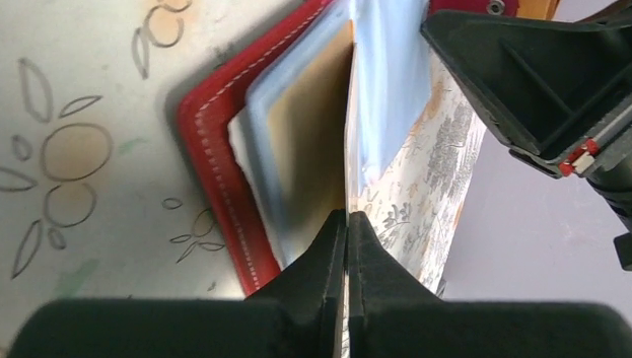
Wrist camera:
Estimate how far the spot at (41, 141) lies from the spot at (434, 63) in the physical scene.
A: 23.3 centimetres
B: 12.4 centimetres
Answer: A
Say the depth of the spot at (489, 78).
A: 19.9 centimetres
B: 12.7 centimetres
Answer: A
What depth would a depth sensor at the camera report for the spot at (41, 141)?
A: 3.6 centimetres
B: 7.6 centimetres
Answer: B
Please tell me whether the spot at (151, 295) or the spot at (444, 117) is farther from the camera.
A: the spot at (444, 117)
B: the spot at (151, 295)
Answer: A
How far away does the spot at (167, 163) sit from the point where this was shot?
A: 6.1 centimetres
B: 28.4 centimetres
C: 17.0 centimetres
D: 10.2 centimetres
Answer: D
